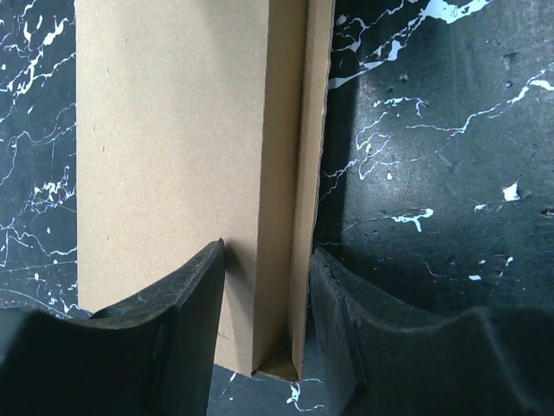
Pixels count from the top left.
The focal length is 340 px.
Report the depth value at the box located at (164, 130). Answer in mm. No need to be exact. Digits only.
162
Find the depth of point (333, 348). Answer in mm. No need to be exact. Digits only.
92
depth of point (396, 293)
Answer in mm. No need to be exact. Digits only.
144
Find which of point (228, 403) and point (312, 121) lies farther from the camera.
point (228, 403)
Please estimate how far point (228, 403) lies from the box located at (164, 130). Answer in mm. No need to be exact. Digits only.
156
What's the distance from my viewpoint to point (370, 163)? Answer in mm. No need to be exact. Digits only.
146
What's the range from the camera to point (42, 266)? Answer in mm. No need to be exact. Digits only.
290
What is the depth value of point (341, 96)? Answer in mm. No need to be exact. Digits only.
150
